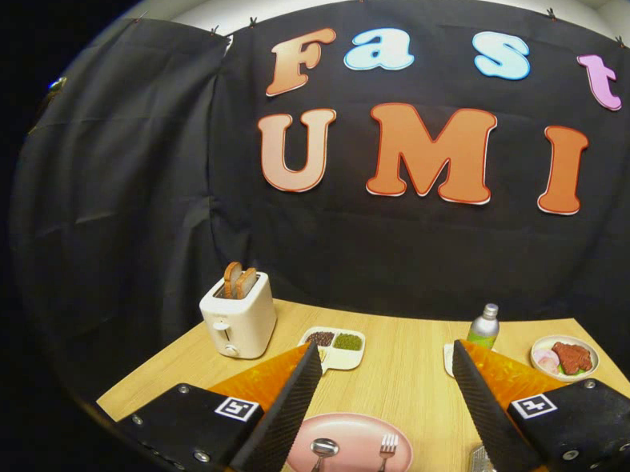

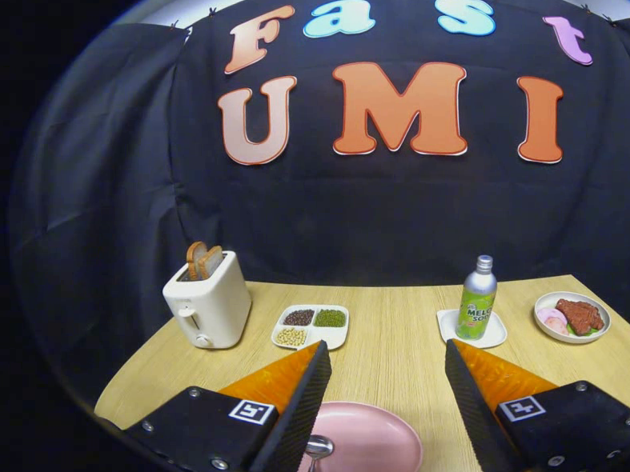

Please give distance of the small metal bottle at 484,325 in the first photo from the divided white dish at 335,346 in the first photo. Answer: around 14.5in
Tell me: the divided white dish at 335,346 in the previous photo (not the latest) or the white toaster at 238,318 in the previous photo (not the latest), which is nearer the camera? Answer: the white toaster
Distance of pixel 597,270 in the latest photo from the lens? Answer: around 20.4in
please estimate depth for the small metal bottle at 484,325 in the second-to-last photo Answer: around 15.9in
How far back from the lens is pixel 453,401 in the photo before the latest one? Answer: around 14.5in
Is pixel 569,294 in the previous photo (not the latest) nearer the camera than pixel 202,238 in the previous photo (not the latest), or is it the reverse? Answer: pixel 569,294 in the previous photo (not the latest)
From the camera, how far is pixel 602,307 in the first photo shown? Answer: around 18.7in
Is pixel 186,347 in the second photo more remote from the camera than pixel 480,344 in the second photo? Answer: yes
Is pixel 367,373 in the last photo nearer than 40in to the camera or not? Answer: yes
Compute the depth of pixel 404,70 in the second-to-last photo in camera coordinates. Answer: around 24.9in
